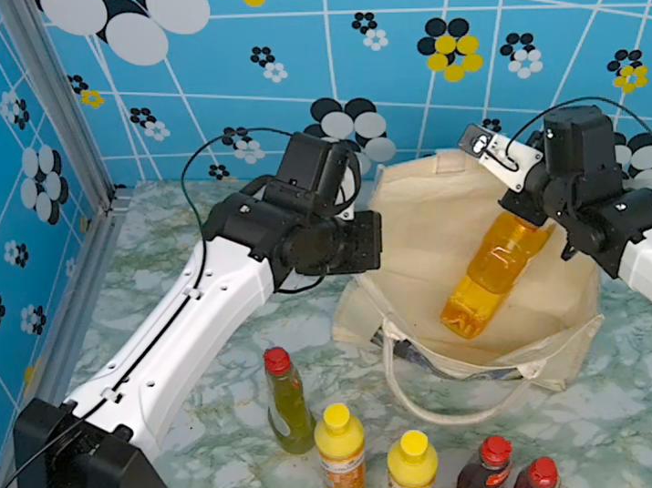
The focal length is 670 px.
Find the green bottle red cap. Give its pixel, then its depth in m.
(292, 421), 0.819 m
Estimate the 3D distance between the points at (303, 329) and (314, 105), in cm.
37.7
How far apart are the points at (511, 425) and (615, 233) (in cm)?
41.9
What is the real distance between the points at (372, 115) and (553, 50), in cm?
31.3
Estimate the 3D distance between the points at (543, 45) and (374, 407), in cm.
61.2
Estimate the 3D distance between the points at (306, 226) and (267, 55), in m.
0.552
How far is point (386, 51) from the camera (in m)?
1.048
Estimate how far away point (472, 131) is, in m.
0.750
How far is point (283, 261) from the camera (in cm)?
58.0
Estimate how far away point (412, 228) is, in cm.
99.8
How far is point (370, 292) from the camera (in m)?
0.786
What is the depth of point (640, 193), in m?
0.642
